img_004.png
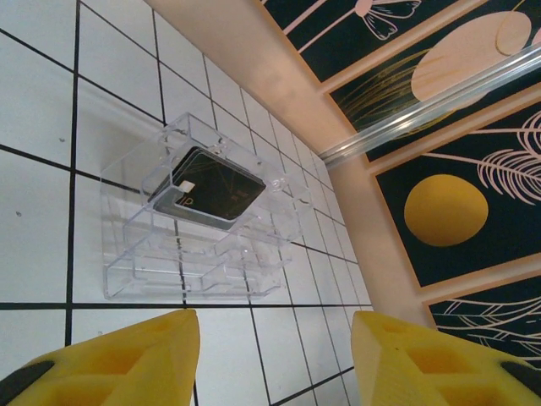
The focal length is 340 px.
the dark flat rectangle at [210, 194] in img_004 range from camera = 256 mm
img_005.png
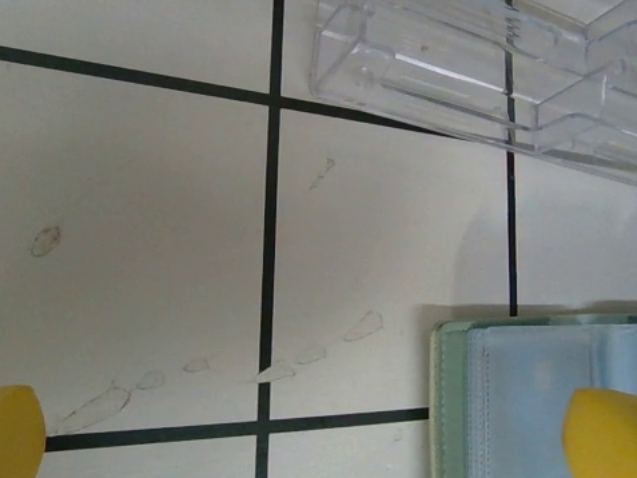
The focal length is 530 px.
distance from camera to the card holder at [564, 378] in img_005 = 198 mm
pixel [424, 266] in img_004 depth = 782 mm
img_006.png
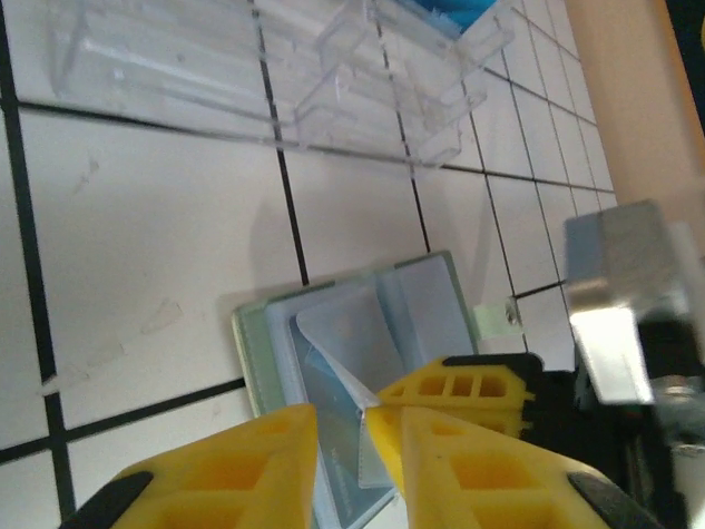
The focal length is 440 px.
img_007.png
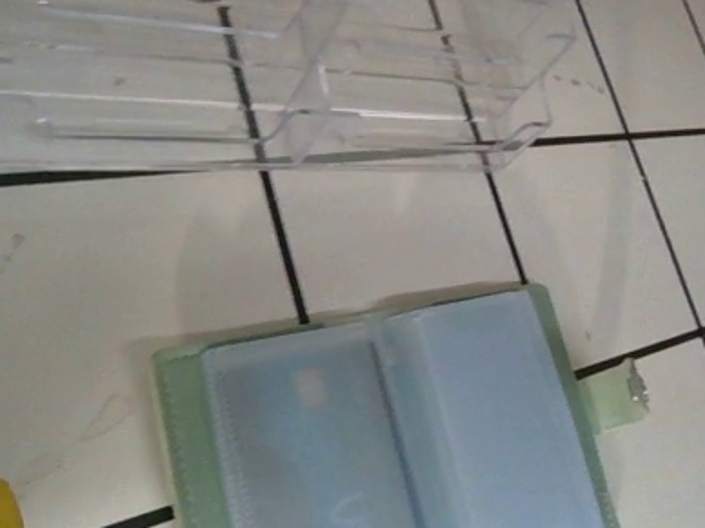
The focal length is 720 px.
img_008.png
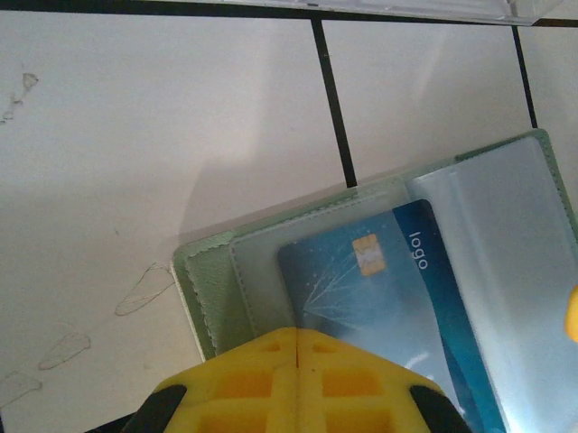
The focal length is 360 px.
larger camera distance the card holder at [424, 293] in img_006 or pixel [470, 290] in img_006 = Pixel [470, 290] in img_006
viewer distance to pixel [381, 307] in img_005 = 178 mm
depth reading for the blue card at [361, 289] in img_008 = 103 mm
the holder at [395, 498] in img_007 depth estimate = 219 mm
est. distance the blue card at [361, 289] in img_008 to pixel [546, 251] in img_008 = 85 mm
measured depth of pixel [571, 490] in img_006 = 60 mm
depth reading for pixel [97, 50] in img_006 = 152 mm
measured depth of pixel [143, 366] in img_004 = 63 mm
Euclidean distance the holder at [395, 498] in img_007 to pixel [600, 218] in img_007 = 168 mm
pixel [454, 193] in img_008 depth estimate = 124 mm
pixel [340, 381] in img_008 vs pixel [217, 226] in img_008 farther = Pixel [217, 226] in img_008
